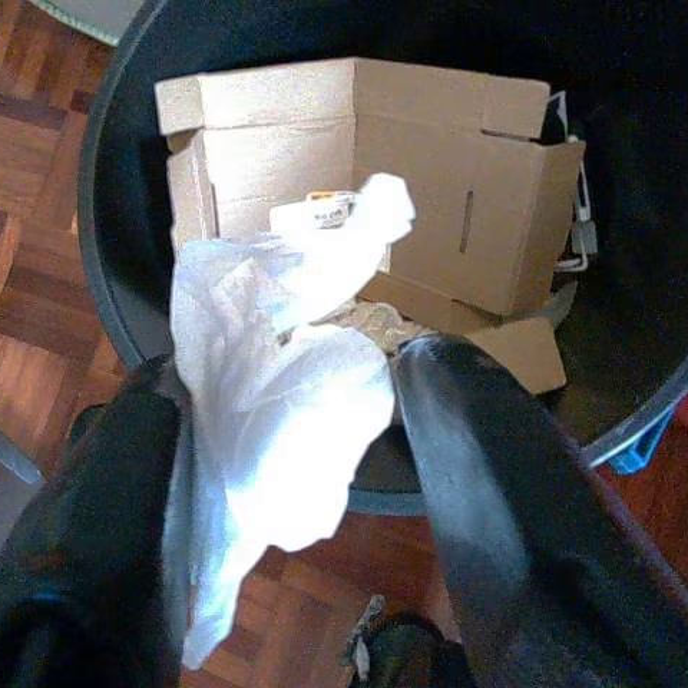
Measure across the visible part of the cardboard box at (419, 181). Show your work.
True size ≈ 23.6 cm
Opposite edges: (171, 138), (570, 207)
Apparent size = √((570 - 171)² + (207 - 138)²) = 405 px
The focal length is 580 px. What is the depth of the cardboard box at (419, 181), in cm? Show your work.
Depth = focal length × true size / apparent size = 580 × 23.6 / 405 = 33.8 cm
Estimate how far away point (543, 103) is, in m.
0.30
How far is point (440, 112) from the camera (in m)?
0.34
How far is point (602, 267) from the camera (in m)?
0.36
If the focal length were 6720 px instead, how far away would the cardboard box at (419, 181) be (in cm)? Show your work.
Depth = focal length × true size / apparent size = 6720 × 23.6 / 405 = 391.6 cm
